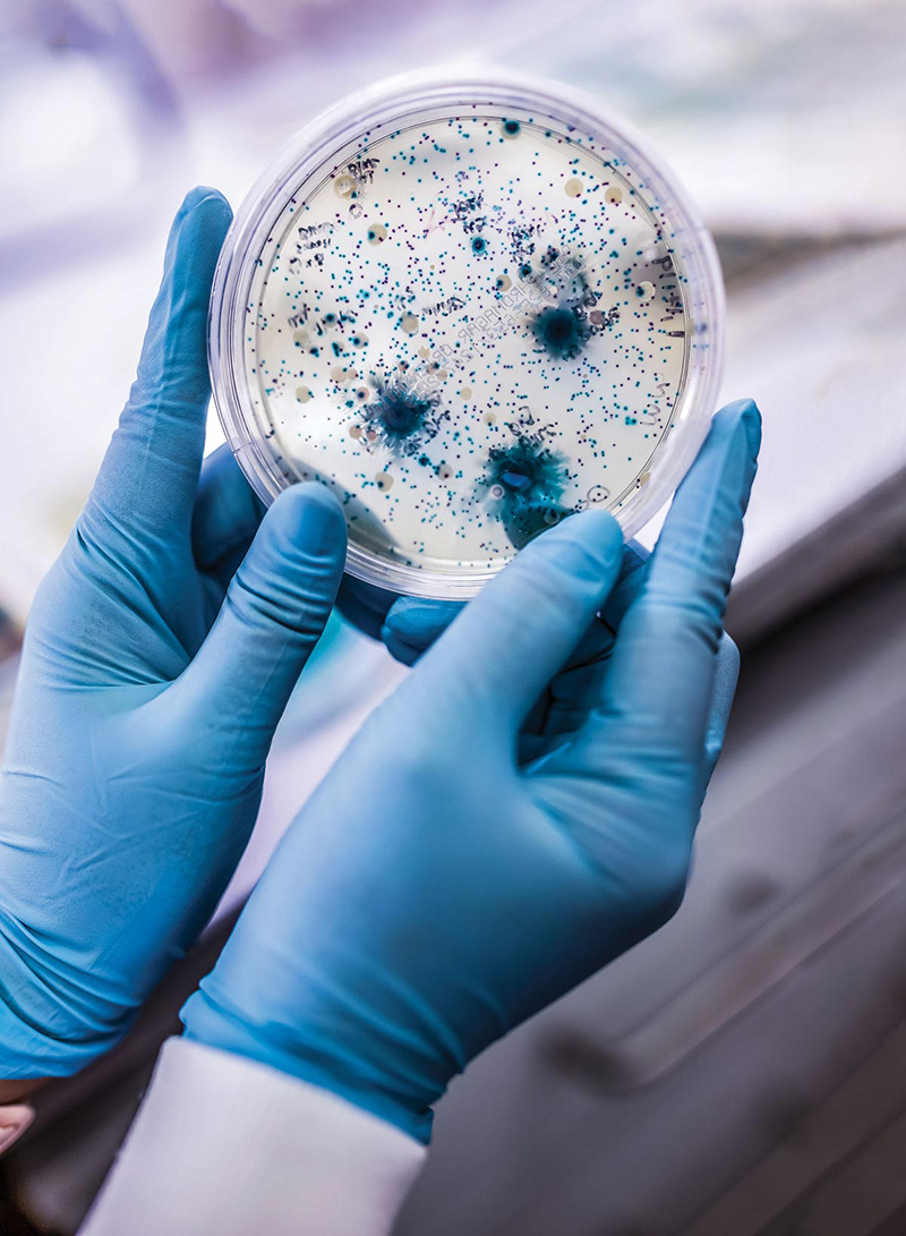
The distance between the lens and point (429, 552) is 7.3 in.
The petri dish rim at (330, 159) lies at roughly 6.8 in from the camera.
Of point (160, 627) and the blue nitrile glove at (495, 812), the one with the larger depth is point (160, 627).
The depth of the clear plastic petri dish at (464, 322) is 6.8 in.
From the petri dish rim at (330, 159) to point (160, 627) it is 3.9 in.
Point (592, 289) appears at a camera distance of 6.8 in.
